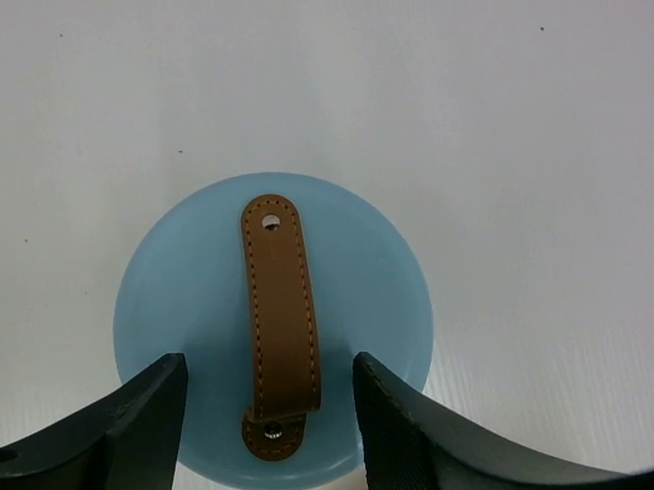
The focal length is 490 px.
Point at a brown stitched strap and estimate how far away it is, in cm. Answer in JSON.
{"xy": [280, 303], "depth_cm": 14.5}
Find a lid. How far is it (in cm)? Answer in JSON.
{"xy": [170, 289], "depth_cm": 15.9}
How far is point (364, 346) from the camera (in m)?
0.151
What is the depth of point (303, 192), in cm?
16.2
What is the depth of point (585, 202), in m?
0.335
